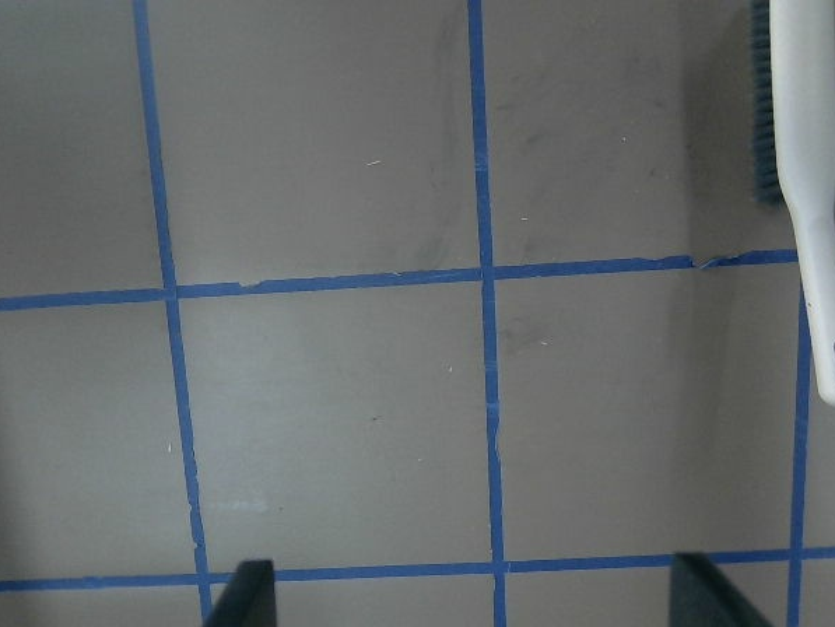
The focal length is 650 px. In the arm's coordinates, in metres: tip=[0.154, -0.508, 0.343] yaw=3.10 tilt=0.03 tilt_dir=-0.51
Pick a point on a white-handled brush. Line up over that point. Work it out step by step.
White-handled brush: at (804, 168)
Going straight down, the gripper lands at: (451, 372)
Gap right in the picture ≈ 0.231 m
Gap up in the picture ≈ 0.139 m
Picture right, in the arm's axes = (cos(yaw), sin(yaw)) = (cos(3.10), sin(3.10)) = (-0.999, 0.042)
Picture up, in the arm's axes = (-sin(yaw), cos(yaw)) = (-0.042, -0.999)
Move = gap right × picture right + gap up × picture up = 0.231 × (-0.999, 0.042) + 0.139 × (-0.042, -0.999) = (-0.237, -0.129) m
New position = tip + move = (0.154, -0.508) + (-0.237, -0.129) = (-0.083, -0.637) m
Length of the move = √((-0.237)² + (-0.129)²) = 0.270 m
Lined up to begin with (within 0.02 m)? 0.270 ≥ 0.02, so no
